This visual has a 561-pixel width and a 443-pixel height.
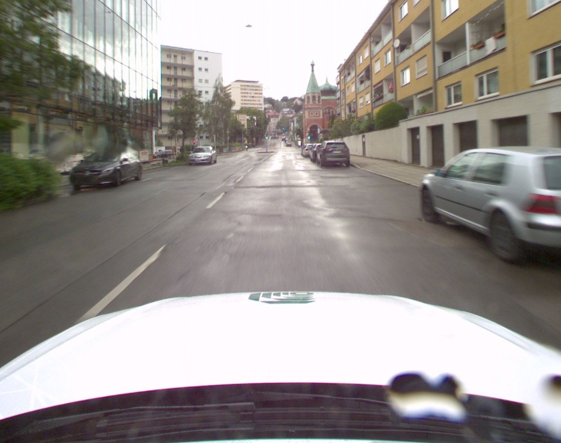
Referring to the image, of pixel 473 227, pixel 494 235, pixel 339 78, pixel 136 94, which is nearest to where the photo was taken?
pixel 494 235

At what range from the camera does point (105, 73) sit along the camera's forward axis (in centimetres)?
2375

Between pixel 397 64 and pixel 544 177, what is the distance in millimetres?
32887

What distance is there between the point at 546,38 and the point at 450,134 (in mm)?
5092

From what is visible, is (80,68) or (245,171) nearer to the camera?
(80,68)

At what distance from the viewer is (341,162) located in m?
24.9

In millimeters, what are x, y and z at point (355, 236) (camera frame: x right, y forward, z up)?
(1286, 7015, -225)

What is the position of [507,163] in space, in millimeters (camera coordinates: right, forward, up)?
(2962, 5155, 753)

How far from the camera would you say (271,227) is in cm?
764

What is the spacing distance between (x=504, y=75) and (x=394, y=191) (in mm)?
10593

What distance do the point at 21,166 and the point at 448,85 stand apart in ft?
76.3

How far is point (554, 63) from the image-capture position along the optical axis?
54.8 feet

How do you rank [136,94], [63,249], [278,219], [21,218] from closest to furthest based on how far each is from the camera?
[63,249] < [278,219] < [21,218] < [136,94]

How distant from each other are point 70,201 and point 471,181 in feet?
36.8

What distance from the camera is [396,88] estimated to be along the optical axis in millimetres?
34423

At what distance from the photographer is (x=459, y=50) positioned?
24.9 meters

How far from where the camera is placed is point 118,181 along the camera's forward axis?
15.5 meters

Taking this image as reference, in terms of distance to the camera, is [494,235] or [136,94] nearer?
[494,235]

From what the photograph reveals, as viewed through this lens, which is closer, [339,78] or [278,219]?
[278,219]

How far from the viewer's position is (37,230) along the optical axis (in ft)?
26.1

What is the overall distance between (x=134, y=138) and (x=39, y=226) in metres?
28.2

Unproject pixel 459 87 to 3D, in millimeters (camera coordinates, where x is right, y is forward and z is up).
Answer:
(12087, 25684, 8862)

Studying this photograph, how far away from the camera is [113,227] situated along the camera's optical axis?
786cm
